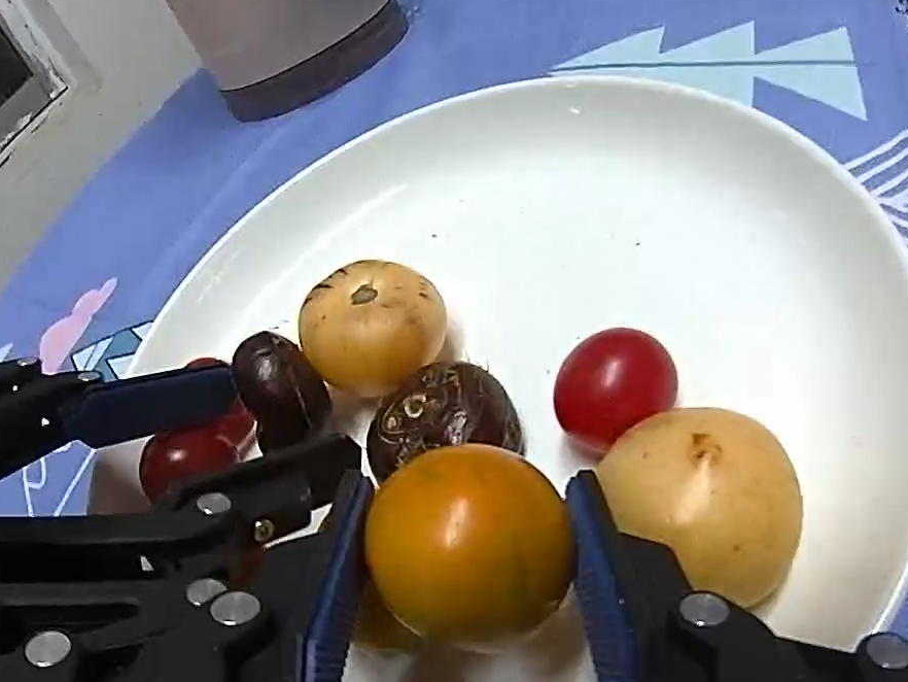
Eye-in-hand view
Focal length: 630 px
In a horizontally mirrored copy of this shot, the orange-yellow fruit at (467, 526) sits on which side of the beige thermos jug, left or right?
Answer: left
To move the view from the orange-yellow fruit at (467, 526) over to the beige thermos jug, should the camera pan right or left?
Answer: left
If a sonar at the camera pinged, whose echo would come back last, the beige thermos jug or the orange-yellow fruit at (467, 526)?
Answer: the beige thermos jug
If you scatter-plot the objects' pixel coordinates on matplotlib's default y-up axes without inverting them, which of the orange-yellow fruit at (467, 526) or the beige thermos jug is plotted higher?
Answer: the orange-yellow fruit
